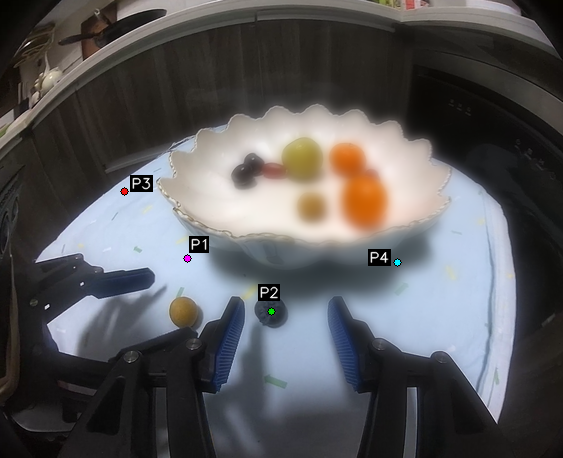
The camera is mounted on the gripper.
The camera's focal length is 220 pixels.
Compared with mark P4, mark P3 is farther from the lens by 4.9 inches.
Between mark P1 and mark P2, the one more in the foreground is mark P2.
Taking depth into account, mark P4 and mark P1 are 7.4 inches apart.
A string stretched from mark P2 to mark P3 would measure 12.5 inches.
